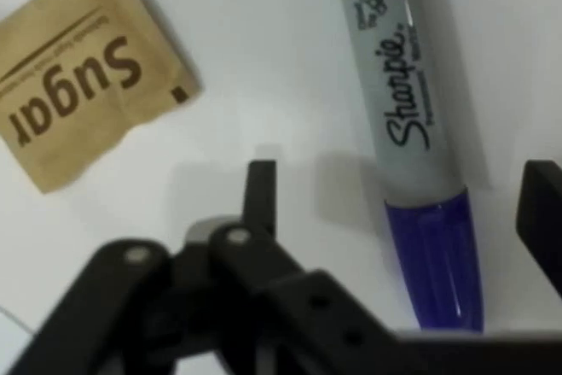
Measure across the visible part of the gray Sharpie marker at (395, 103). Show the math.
Physical span ~ 1.9 cm
Edges: (367, 110), (437, 95)
Apparent span = sqrt((437 - 367)**2 + (110 - 95)**2) = 72 px
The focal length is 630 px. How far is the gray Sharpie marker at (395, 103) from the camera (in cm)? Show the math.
Depth = focal length * physical span / apparent span = 630 * 1.9 / 72 = 16.6 cm
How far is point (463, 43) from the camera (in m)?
0.17
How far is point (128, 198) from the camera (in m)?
0.19
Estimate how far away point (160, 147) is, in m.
0.19
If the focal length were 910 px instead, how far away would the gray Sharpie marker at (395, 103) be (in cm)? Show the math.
Depth = focal length * physical span / apparent span = 910 * 1.9 / 72 = 24.0 cm
